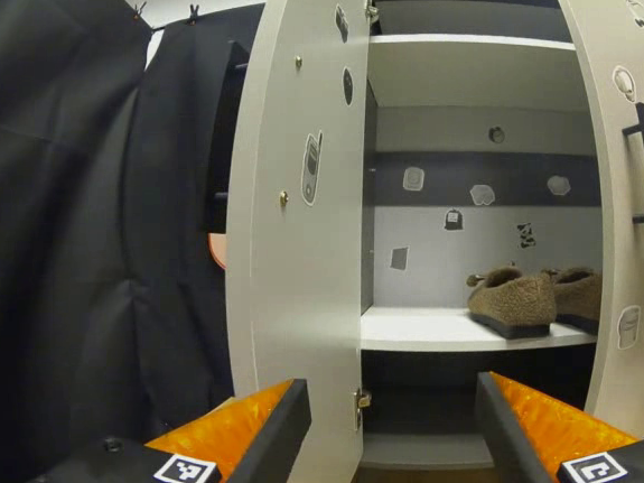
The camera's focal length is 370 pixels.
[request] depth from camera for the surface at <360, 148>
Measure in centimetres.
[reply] I'd say 45.4 centimetres.
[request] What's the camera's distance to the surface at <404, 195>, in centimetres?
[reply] It's roughly 76.6 centimetres from the lens.
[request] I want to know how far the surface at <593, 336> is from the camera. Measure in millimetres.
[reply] Maybe 371 millimetres.
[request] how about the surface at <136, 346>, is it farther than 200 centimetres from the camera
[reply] No.
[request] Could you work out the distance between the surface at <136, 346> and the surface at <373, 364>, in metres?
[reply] ~0.740 metres
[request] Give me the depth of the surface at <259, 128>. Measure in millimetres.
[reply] The depth is 191 millimetres.
